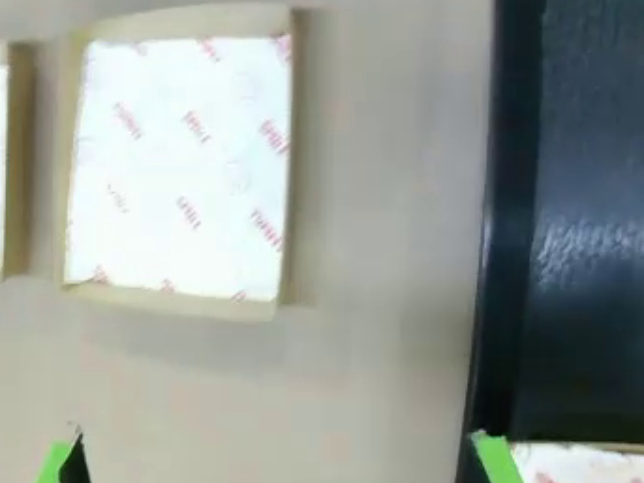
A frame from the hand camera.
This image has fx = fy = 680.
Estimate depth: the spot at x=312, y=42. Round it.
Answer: ~0.32m.
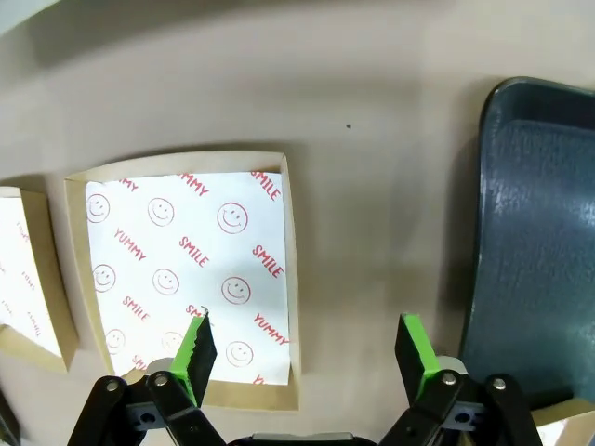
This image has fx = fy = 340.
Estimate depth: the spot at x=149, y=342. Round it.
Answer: ~0.21m.
